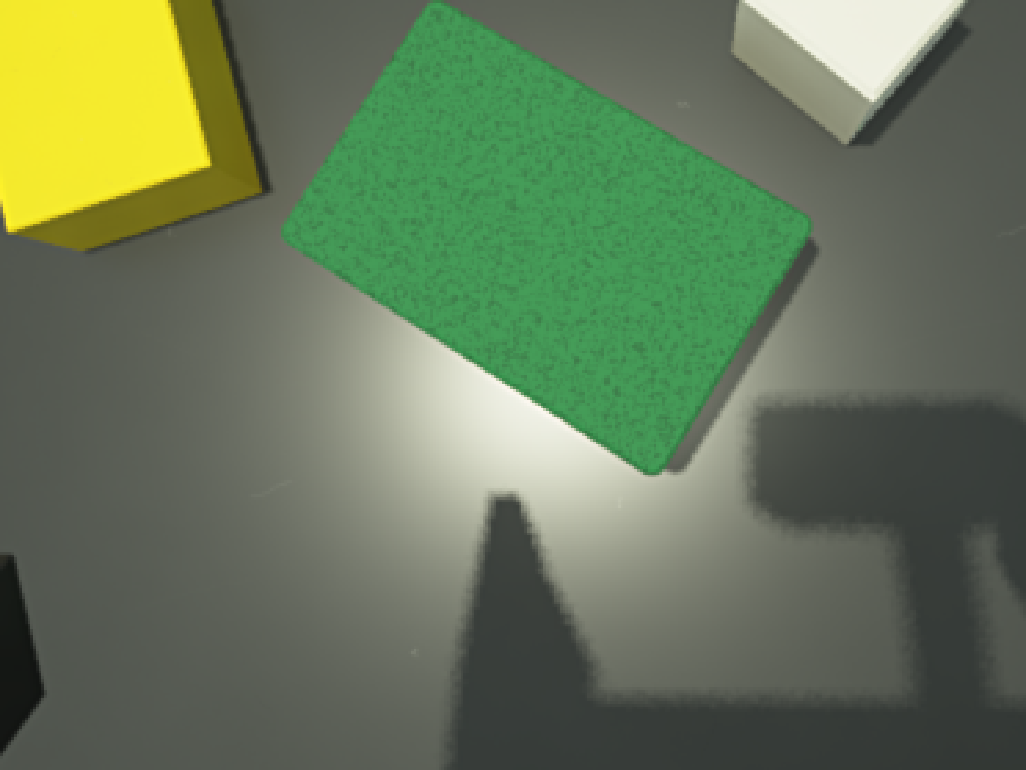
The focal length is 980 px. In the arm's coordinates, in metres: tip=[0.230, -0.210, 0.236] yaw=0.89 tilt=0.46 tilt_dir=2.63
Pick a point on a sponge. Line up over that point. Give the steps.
Sponge: pixel (547, 235)
Going straight down, the gripper lands at: (646, 489)
Offset right in the image ≈ -0.020 m
Offset up in the image ≈ 0.057 m
Image right, in the arm's axes = (cos(yaw), sin(yaw)) = (cos(0.89), sin(0.89)) = (0.629, 0.777)
Image up, in the arm's axes = (-sin(yaw), cos(yaw)) = (-0.777, 0.629)
Move = offset right × image right + offset up × image up = -0.020 × (0.629, 0.777) + 0.057 × (-0.777, 0.629) = (-0.057, 0.020) m
New position = tip + move = (0.230, -0.210) + (-0.057, 0.020) = (0.173, -0.190) m
Length of the move = √((-0.057)² + 0.020²) = 0.060 m
Lined up before the move (within 0.02 m)? 0.060 ≥ 0.02, so no
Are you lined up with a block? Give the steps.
Block: pixel (850, 6)
Going straight down, the gripper lands at: (646, 489)
Offset right in the image ≈ 0.045 m
Offset up in the image ≈ 0.103 m
Image right, in the arm's axes = (cos(yaw), sin(yaw)) = (cos(0.89), sin(0.89)) = (0.629, 0.777)
Image up, in the arm's axes = (-sin(yaw), cos(yaw)) = (-0.777, 0.629)
Move = offset right × image right + offset up × image up = 0.045 × (0.629, 0.777) + 0.103 × (-0.777, 0.629) = (-0.052, 0.100) m
New position = tip + move = (0.230, -0.210) + (-0.052, 0.100) = (0.178, -0.110) m
Length of the move = √((-0.052)² + 0.100²) = 0.113 m
Lined up (within 0.02 m)? 0.113 ≥ 0.02, so no
